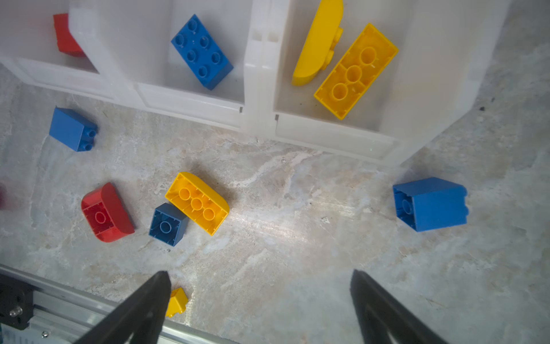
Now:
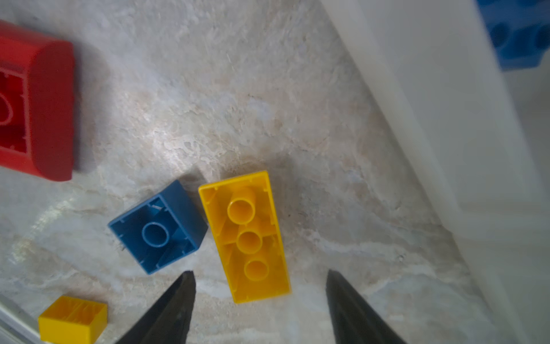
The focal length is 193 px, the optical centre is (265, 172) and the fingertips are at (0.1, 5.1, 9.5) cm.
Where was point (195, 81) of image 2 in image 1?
[149, 162]
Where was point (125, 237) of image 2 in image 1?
[156, 235]
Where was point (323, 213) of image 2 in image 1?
[230, 170]
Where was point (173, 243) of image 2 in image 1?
[177, 228]
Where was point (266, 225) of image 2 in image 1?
[199, 192]
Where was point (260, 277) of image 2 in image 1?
[212, 217]
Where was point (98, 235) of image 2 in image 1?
[157, 252]
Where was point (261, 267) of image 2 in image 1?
[210, 211]
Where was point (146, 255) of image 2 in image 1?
[167, 238]
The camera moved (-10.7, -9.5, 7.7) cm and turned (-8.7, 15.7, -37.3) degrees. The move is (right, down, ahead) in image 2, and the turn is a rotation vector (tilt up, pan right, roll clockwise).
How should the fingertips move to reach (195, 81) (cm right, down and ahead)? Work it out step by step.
In image 1: (149, 162)
Lens distortion: small
Corrected for the turn = (149, 162) rotated by (8.7, -15.7, 37.3) degrees = (108, 19)
Parallax in x = 108 − 195 = -87 px
Pixels from centre = 108 − 265 = -157 px
Depth = (focal length × move right − pixels from centre × move ahead) / parallax = (193 × (-10.7) − (-157) × 7.7) / (-87) = (-2065.1 − (-1208.9)) / (-87) = -856.2 / (-87) = 9.8 cm
Right of the camera ≈ -3.6 cm
Down from the camera ≈ -4.3 cm
From the fingertips = (right, down, depth) − fingertips = (-3.6, -4.3, 9.8) − (0.1, 5.1, 9.5) = (-3.7, -9.4, 0.3) cm
If I closed now, would that point be between the fingertips? no
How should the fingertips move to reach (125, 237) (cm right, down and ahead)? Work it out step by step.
In image 1: (156, 235)
Lens distortion: small
Corrected for the turn = (156, 235) rotated by (8.7, -15.7, 37.3) degrees = (64, 102)
Parallax in y = 102 − 237 = -135 px
Pixels from centre = 102 − 172 = -70 px
Depth = (focal length × move down − pixels from centre × move ahead) / parallax = (193 × (-9.5) − (-70) × 7.7) / (-135) = (-1833.5 − (-539)) / (-135) = -1294.5 / (-135) = 9.6 cm
Right of the camera ≈ -6.9 cm
Down from the camera ≈ 3.0 cm
From the fingertips = (right, down, depth) − fingertips = (-6.9, 3.0, 9.6) − (0.1, 5.1, 9.5) = (-7.0, -2.1, 0.1) cm
If I closed now, would that point be between the fingertips? no
